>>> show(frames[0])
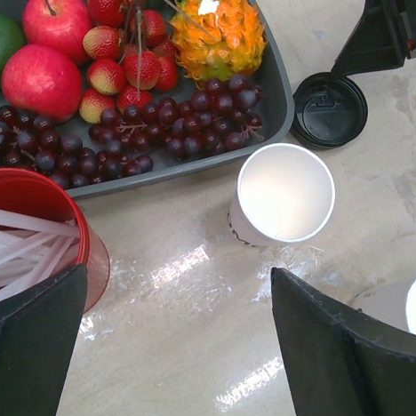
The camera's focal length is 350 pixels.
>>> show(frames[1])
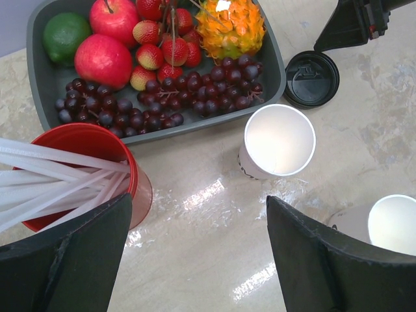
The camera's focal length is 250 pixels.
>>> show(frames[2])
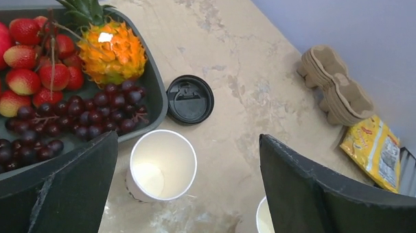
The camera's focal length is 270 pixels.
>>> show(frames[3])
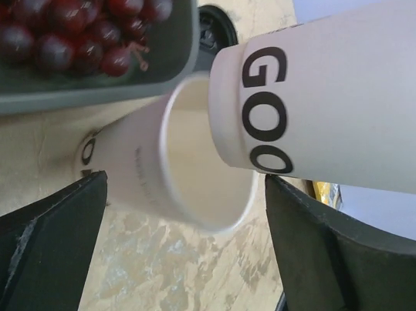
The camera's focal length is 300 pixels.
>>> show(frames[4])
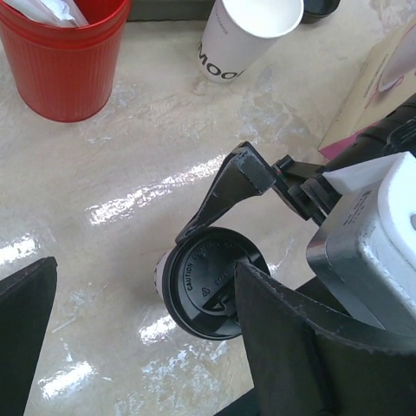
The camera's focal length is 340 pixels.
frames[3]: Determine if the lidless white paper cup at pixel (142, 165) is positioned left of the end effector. yes
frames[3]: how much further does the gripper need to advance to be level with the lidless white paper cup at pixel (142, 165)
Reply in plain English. Roughly 9 mm.
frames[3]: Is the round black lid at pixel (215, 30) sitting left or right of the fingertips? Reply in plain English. Looks like right.
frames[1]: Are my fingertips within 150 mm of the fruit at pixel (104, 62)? no
